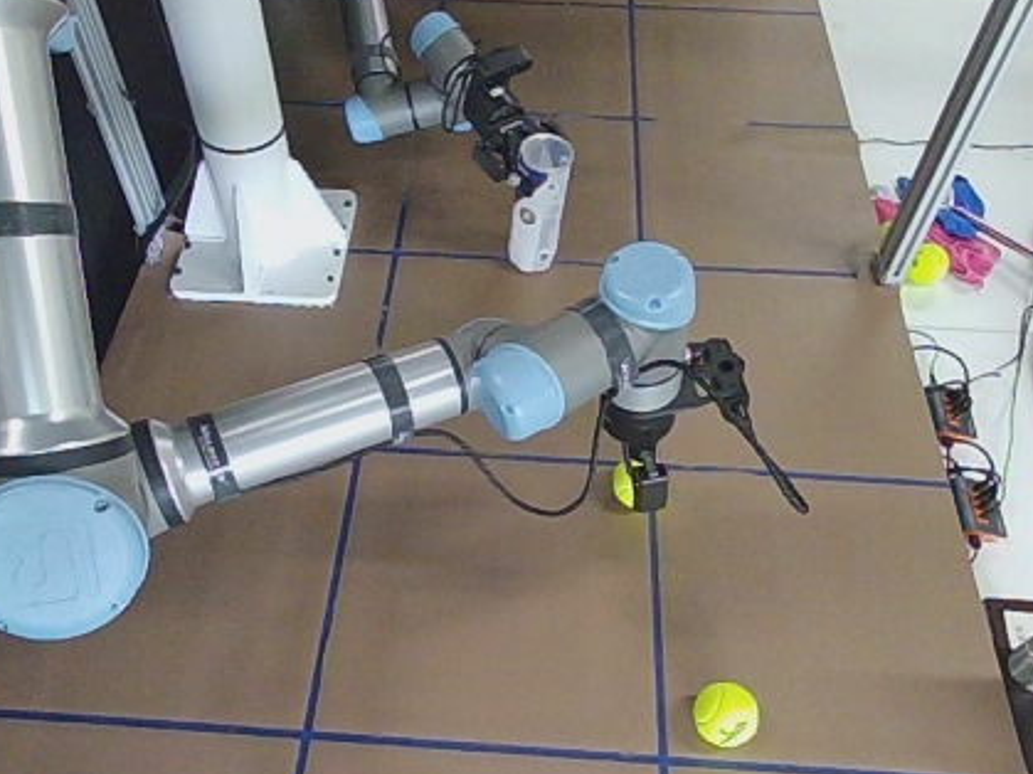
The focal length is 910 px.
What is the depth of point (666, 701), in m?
1.044
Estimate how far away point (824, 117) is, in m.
1.702
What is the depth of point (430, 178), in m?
1.586
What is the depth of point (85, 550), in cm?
59.3
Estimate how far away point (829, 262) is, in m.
1.468
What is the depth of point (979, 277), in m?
1.584
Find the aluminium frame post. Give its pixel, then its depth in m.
(933, 181), 1.282 m
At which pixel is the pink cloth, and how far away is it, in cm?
(975, 260), 160.2 cm
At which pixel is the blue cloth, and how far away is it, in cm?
(967, 200), 170.1 cm
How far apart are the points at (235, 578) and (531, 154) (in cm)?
72.3
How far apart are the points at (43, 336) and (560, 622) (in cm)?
69.0
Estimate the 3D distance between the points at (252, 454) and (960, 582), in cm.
88.1
